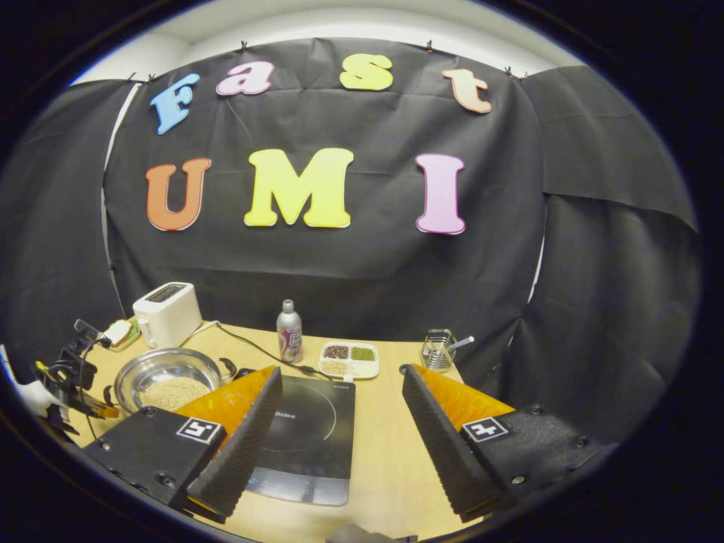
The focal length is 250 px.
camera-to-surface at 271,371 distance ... 5.1 in
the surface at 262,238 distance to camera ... 29.5 in
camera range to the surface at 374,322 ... 33.1 in
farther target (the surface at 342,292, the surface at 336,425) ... the surface at 342,292
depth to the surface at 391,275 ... 31.3 in
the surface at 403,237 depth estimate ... 30.1 in
